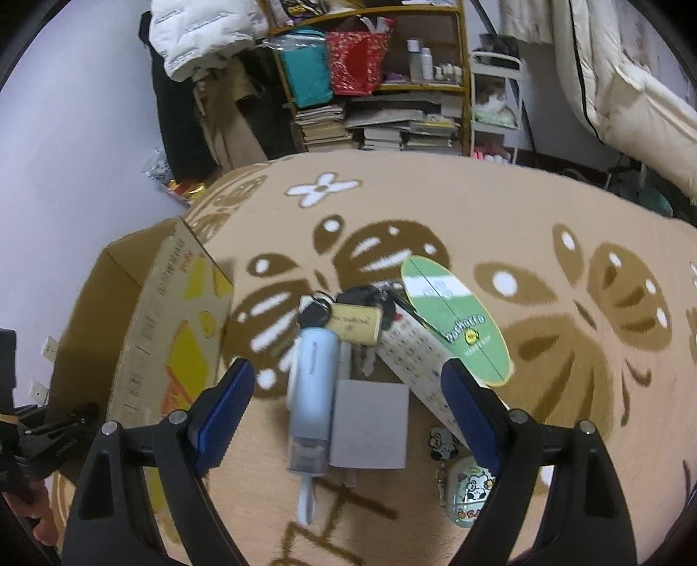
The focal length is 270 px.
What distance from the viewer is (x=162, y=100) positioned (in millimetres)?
635

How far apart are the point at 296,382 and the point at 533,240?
28.8 cm

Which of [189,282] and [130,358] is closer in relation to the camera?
[130,358]

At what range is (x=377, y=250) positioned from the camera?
0.912 ft

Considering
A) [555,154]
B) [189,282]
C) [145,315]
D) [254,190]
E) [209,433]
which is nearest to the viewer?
[209,433]

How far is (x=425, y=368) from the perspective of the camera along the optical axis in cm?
18.6

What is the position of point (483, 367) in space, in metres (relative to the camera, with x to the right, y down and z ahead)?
(0.104, 0.061, 0.183)

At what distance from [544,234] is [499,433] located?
293 mm

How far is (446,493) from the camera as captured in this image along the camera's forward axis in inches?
5.35

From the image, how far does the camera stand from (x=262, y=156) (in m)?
0.98

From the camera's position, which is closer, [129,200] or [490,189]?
[490,189]

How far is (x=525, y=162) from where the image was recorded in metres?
1.02

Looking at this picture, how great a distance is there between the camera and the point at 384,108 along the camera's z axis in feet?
2.92

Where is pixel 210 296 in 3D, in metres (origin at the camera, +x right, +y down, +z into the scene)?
(-0.133, 0.007, 0.236)

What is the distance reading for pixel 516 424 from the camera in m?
0.06

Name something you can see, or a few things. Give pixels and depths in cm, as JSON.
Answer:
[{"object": "carpet", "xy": [544, 209], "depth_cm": 28.1}, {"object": "white remote", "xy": [414, 348], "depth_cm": 19.7}, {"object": "grey square block", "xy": [370, 430], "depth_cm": 16.0}, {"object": "green oval board", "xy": [453, 317], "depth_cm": 21.3}, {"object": "pale blue cylindrical gadget", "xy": [312, 392], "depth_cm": 17.3}]

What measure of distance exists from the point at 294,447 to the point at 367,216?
0.25 meters

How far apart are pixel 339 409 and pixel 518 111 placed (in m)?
1.17
